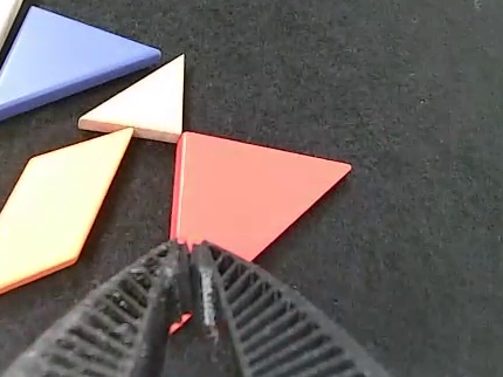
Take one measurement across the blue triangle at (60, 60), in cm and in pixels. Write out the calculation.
Real span ≈ 3.2 cm
Endpoints: (41, 8), (73, 94)
Span in the image = √((73 − 41)² + (94 − 8)²) = 92 px
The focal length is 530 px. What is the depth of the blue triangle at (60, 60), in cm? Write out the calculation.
Depth = focal length × real span / span in the image = 530 × 3.2 / 92 = 18.4 cm
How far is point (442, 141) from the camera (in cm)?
22.8
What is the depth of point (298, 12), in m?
0.229
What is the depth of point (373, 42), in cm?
23.7
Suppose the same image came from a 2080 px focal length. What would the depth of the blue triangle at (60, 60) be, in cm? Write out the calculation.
Depth = focal length × real span / span in the image = 2080 × 3.2 / 92 = 72.3 cm
